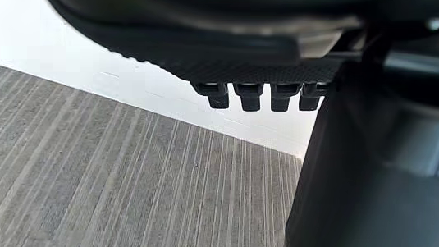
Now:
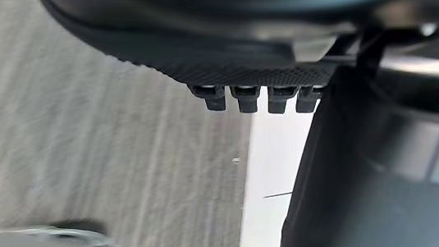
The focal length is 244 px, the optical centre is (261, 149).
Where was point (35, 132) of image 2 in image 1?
[136, 222]
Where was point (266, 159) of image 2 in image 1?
hidden
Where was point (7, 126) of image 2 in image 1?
[114, 220]
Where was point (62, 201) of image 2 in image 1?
out of view
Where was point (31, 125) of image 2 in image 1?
[132, 216]
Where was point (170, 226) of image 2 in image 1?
out of view
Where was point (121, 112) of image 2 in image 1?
[199, 197]
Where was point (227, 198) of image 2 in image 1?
out of view
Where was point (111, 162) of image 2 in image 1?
[195, 244]
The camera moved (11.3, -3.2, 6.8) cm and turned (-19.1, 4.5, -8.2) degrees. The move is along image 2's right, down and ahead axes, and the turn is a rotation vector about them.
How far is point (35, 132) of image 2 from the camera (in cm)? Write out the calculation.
Same point in image 1: (136, 222)
Lens distortion: small
Corrected for the turn = (136, 222) rotated by (19.1, -4.5, 8.2) degrees = (111, 120)
Shift in x = 111 − 35 = 76 px
Pixels from centre = 111 − 261 = -150 px
Depth = (focal length × move right − pixels from centre × move ahead) / shift = (244 × 11.3 − (-150) × 6.8) / 76 = (2757.2 − (-1020)) / 76 = 3777.2 / 76 = 49.7 cm
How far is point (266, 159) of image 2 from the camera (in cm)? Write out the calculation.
Same point in image 1: hidden, so can't triangulate
Estimated depth ≈ 68.7 cm
